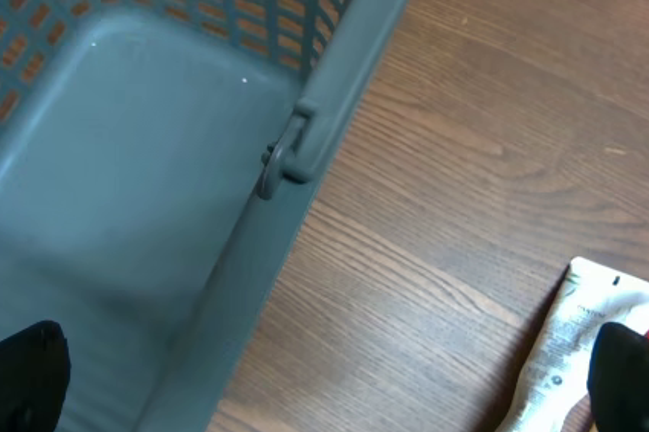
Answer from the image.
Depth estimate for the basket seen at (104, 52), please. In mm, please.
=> Approximately 423 mm.
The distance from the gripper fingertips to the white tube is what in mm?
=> Approximately 346 mm.
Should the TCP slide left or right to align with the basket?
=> Left.
